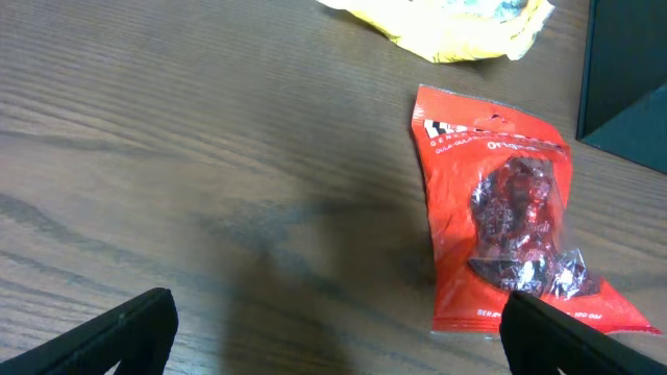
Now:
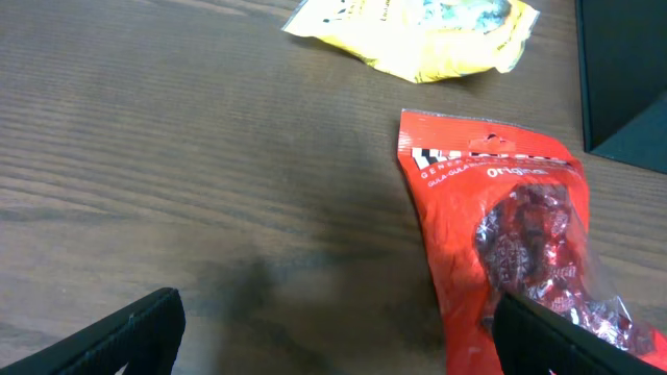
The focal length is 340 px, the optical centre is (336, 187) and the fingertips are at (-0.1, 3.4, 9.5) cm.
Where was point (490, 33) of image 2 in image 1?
[506, 23]
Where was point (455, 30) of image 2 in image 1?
[475, 17]
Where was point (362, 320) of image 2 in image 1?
[368, 258]
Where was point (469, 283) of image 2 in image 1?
[461, 236]
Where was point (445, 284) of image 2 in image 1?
[441, 236]
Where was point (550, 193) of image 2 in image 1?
[538, 166]
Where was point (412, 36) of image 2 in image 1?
[435, 18]
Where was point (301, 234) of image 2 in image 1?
[321, 184]
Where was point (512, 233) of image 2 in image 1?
[502, 198]
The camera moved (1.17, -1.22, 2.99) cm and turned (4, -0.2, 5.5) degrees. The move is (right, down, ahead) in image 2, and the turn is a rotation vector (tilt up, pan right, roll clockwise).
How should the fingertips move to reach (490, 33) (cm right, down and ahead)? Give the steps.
In image 1: (506, 23)
Lens distortion: small
Without the rotation = (506, 23) rotated by (-4, 0.2, -5.5) degrees = (487, 36)
Shift in x = 487 - 490 = -3 px, too small to triangulate
Depth by eye ≈ 22.2 cm
Right of the camera ≈ 10.2 cm
Down from the camera ≈ -10.2 cm
From the fingertips = (right, down, depth) - fingertips = (10.2, -10.2, 22.2) - (-0.1, 3.4, 9.5) = (10.3, -13.6, 12.7) cm
Between the fingers? no
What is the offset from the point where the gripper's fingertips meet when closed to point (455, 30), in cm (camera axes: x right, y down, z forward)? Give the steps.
In image 1: (475, 17)
Lens distortion: small
Without the rotation = (475, 17) rotated by (-4, 0.2, -5.5) degrees = (457, 33)
Shift in y = 33 - 30 = 3 px, too small to triangulate
Depth by eye ≈ 22.5 cm
Right of the camera ≈ 8.0 cm
Down from the camera ≈ -10.5 cm
From the fingertips = (right, down, depth) - fingertips = (8.0, -10.5, 22.5) - (-0.1, 3.4, 9.5) = (8.1, -13.9, 13.0) cm
Between the fingers? no
